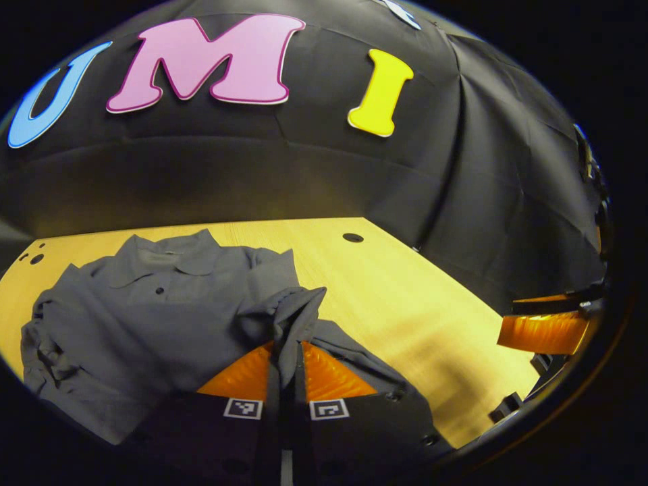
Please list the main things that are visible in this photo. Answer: A dark grey shirt, a wooden table, a black backdrop, colourful letters and orange gripper fingers.
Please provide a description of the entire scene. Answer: A dark grey collared garment lies on a light wooden tabletop, with a gripper with orange fingers holding part of its fabric. Behind the table hangs a black cloth backdrop decorated with large colourful letters. The view is rounded and dark at the edges, as through a wide-angle lens.
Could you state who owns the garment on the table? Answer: The photo does not show who owns it.
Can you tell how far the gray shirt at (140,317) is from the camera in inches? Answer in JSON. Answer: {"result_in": 7.0}
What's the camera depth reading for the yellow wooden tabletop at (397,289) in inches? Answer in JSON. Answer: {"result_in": 15.4}
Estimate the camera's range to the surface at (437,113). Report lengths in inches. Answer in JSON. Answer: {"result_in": 19.2}
